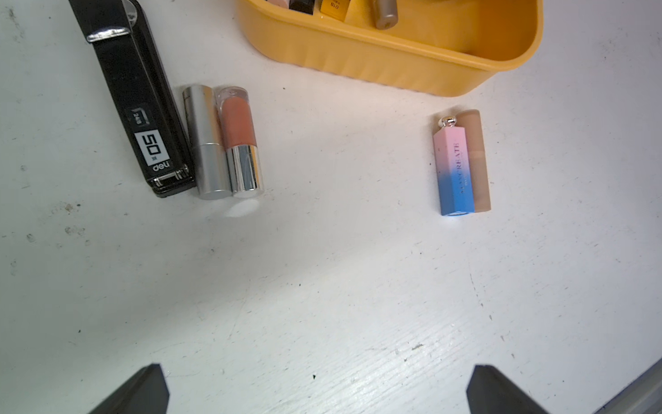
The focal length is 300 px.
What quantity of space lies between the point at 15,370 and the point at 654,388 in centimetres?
50.0

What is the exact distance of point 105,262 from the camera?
20.1 centimetres

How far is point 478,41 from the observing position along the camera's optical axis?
29.7 cm

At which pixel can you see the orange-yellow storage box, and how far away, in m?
(391, 65), 0.236 m

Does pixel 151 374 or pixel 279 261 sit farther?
pixel 279 261

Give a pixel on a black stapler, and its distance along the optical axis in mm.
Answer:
(130, 84), 183 mm

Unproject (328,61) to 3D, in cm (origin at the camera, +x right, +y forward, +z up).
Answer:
(-0.3, 24.2, 10.8)

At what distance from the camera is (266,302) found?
219 mm

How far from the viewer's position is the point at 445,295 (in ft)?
0.822

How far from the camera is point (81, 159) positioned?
209mm

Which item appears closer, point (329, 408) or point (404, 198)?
point (329, 408)

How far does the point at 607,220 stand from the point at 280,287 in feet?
1.062

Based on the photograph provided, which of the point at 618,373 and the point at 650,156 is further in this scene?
the point at 650,156

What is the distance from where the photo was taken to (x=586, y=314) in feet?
0.912

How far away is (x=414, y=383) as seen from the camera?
9.15 inches

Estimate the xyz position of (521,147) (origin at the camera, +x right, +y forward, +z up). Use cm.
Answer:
(18.3, 29.5, 5.3)

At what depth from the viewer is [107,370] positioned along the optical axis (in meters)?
0.191

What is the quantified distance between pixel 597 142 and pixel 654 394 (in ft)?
0.742

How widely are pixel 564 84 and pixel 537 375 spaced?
0.271 m
